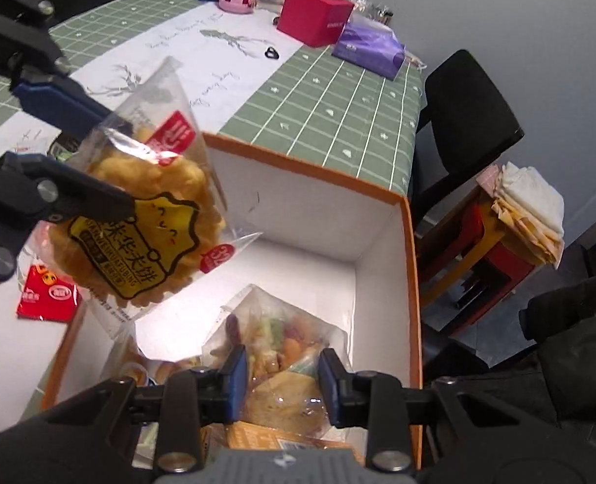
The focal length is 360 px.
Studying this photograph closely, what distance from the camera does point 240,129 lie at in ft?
1.60

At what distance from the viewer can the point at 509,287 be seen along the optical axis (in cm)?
100.1

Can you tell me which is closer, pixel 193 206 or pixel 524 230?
pixel 193 206

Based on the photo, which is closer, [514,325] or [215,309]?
[215,309]

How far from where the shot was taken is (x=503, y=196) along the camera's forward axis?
0.87 m

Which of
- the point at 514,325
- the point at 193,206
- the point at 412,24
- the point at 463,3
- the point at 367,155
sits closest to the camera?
the point at 193,206

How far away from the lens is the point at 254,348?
0.15 meters

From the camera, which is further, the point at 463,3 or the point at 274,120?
the point at 463,3

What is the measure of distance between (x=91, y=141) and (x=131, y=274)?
0.06m

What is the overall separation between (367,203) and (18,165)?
0.28 m

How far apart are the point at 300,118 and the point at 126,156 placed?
17.92 inches

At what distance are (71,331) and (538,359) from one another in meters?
0.59

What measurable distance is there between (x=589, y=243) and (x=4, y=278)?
3048 mm

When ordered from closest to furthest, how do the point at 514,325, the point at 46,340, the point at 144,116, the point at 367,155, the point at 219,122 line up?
the point at 144,116, the point at 46,340, the point at 219,122, the point at 367,155, the point at 514,325

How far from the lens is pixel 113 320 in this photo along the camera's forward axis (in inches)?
6.37

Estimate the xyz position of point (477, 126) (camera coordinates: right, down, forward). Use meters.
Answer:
(0.338, -0.223, 0.611)

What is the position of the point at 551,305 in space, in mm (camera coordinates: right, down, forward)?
(540, 122, 636)

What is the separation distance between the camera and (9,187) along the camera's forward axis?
71mm

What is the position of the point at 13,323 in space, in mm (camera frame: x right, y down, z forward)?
(-254, 68, 251)

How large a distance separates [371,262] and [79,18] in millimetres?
818

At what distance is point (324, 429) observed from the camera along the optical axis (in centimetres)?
13.2

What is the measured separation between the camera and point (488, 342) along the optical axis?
1.31 metres

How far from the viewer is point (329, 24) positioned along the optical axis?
28.05 inches
